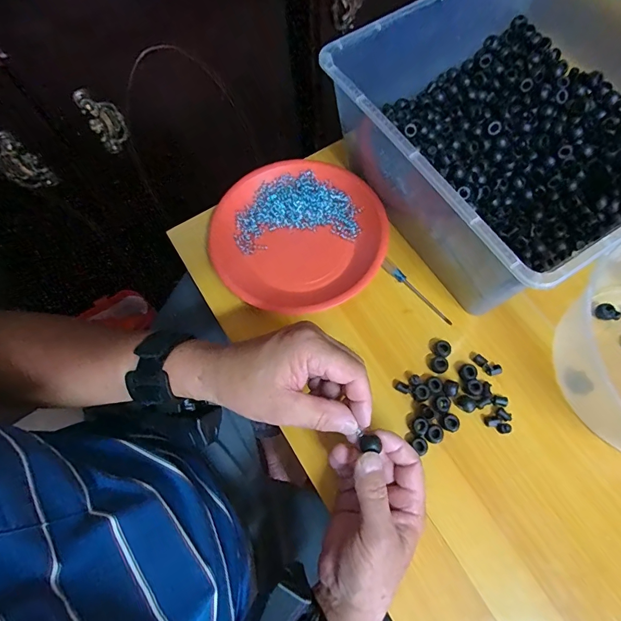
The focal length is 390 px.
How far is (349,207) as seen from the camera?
0.469 meters

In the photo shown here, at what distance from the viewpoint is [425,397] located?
0.386 meters

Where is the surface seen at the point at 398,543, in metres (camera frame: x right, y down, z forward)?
(0.066, 0.174, 0.287)

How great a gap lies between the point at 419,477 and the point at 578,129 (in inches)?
16.03

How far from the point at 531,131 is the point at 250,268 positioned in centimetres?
35.3

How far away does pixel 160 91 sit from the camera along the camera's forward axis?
535mm

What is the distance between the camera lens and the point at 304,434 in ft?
1.228

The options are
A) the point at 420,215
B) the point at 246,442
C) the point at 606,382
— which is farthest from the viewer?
the point at 246,442

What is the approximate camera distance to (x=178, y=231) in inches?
18.89

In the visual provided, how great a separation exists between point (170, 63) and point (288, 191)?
0.796 ft

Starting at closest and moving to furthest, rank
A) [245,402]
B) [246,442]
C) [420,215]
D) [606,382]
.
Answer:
[245,402] < [606,382] < [420,215] < [246,442]

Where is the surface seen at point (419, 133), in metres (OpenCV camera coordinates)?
(0.122, -0.198, 0.445)

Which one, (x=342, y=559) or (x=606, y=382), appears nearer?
(x=342, y=559)

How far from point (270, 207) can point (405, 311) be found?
202 millimetres

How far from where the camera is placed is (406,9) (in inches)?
15.52

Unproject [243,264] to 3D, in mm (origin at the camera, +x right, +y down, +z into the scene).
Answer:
(-78, -53, 459)

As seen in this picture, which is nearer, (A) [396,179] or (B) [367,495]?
(B) [367,495]

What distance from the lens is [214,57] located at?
56.1 cm

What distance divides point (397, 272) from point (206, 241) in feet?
0.739

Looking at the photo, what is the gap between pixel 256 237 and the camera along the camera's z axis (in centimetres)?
47.2

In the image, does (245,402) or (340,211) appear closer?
(245,402)

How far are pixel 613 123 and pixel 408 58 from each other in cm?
22.9

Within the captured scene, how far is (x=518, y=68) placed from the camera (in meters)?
0.462
